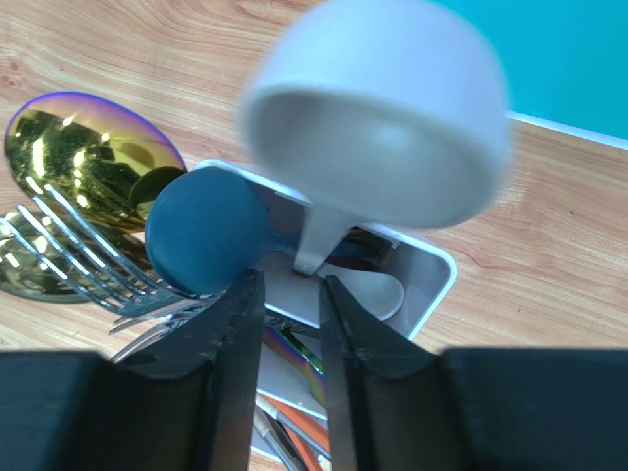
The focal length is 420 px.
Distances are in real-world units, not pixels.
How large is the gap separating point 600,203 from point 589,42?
0.10 metres

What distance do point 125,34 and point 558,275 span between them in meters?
0.32

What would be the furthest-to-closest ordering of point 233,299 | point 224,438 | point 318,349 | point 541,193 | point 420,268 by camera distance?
point 541,193, point 318,349, point 420,268, point 233,299, point 224,438

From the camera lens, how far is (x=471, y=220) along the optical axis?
0.887 feet

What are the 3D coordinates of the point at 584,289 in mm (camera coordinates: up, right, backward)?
(-34, 171, -274)

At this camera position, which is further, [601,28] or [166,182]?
[601,28]

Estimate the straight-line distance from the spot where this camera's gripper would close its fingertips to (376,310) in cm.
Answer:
5.2

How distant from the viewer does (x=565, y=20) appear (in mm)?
230

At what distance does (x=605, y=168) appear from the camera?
0.26 metres

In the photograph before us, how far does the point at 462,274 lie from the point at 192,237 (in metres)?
0.20

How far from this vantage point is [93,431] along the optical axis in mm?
33

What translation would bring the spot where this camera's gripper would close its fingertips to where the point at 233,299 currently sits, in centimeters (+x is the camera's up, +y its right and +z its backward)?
(-0.1, -1.3, 3.4)

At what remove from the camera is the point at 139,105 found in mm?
271

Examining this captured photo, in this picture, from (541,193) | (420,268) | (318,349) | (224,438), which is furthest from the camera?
(541,193)

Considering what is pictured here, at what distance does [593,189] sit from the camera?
0.26 metres

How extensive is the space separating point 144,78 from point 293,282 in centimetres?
18.6

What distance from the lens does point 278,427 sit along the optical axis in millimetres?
222

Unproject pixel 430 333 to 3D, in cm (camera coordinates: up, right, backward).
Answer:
(-6.5, 7.7, -28.5)

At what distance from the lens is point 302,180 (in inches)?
3.63

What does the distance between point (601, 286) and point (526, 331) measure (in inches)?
2.09

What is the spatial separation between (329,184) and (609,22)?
227 mm

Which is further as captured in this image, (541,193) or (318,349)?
(541,193)

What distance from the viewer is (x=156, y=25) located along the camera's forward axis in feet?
0.86

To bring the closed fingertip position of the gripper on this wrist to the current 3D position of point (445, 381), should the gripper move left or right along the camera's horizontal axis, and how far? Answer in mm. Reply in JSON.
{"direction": "right", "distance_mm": 19}

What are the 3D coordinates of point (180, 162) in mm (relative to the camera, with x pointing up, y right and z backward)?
(24, -44, -137)

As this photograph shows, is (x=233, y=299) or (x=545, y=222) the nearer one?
(x=233, y=299)

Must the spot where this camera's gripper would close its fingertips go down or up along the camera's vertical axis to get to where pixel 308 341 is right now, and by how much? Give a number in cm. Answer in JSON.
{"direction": "down", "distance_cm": 3.7}
